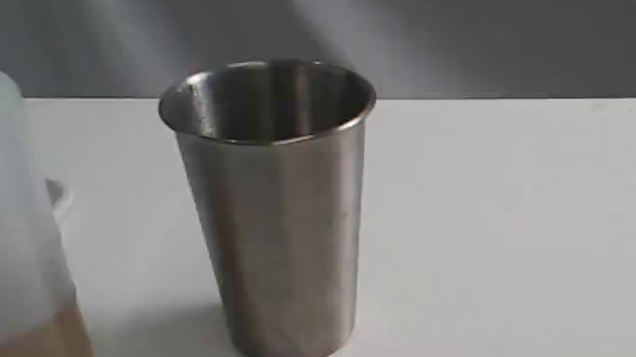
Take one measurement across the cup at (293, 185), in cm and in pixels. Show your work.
Real span ≈ 14.1 cm
Edge pixels: (253, 61), (344, 343)
Apparent span = √((344 − 253)² + (343 − 61)²) = 296 px
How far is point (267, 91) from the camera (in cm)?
39.5
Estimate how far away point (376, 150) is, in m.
0.604
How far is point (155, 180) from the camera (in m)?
0.550
